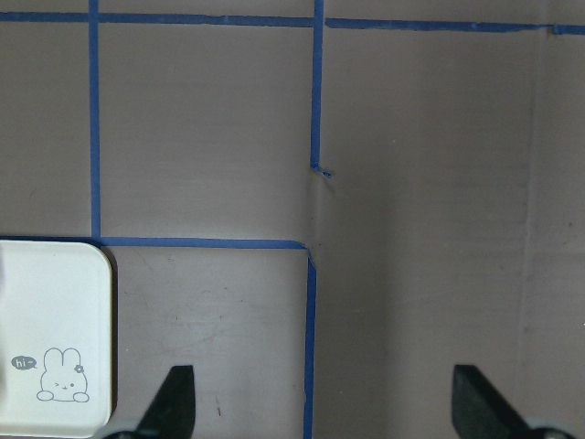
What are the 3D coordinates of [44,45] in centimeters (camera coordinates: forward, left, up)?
(45.4, 27.0, 18.9)

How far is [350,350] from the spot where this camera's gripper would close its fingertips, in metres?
0.339

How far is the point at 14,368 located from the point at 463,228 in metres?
0.532

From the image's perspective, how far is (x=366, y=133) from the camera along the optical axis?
1.524ft

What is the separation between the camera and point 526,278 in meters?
0.479

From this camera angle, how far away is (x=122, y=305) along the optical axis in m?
0.477

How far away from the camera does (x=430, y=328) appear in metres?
0.482

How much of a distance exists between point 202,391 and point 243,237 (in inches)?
7.26

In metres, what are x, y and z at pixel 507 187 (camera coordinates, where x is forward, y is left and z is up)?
(0.470, -0.236, 0.037)

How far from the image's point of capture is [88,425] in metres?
0.485

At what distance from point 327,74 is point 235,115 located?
0.110 metres

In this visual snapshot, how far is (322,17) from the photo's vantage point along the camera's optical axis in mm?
455

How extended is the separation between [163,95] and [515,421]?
1.456 feet

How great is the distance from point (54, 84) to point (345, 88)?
316 millimetres

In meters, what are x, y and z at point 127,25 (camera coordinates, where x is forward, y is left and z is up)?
(0.454, 0.179, 0.210)

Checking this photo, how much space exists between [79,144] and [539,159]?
0.507 m

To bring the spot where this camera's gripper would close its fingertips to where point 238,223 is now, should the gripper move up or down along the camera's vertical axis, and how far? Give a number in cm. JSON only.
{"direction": "up", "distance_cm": 5.5}

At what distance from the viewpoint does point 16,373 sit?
1.575ft

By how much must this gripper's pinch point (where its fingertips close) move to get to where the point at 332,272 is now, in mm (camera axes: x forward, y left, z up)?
(316, -30, 0)

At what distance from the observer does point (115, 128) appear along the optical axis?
0.462 metres

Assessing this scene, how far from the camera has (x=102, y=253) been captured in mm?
469

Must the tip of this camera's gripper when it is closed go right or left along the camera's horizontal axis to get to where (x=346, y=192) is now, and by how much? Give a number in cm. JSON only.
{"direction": "right", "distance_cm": 4.5}
